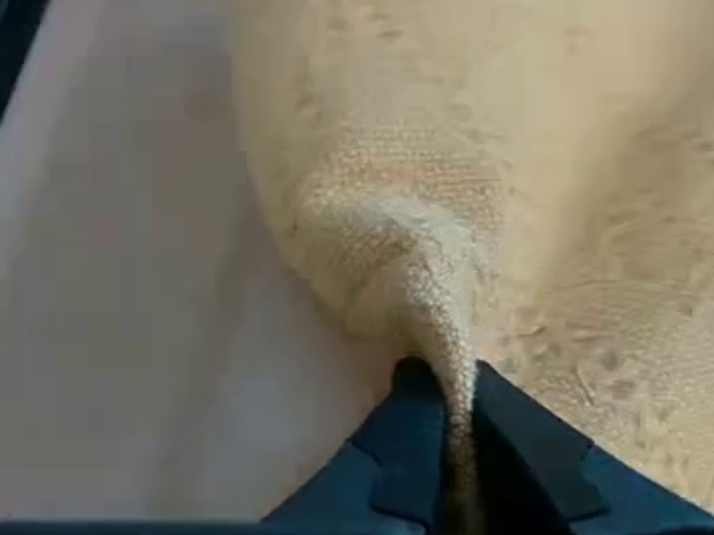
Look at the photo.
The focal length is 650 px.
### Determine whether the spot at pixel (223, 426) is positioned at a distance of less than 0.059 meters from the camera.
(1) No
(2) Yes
(1) No

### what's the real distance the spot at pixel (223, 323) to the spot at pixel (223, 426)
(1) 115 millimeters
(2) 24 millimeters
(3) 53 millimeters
(2) 24 millimeters

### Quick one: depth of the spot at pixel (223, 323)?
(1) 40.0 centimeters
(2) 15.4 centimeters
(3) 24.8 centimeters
(2) 15.4 centimeters

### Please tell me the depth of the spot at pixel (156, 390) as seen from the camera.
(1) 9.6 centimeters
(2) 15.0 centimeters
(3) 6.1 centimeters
(2) 15.0 centimeters

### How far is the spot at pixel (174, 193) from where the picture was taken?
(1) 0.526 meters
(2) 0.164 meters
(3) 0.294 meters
(2) 0.164 meters

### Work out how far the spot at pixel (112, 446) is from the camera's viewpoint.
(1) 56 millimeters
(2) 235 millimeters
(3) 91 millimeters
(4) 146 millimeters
(4) 146 millimeters

